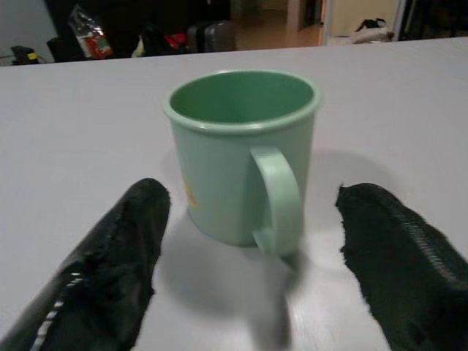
* **the mint-green mug seen at (x=246, y=201) grasp width (cm):** 7.4
* **the mint-green mug seen at (x=246, y=201) depth from viewpoint (cm):** 15.8
* **the mint-green mug seen at (x=246, y=201) real-world length (cm):** 11.3
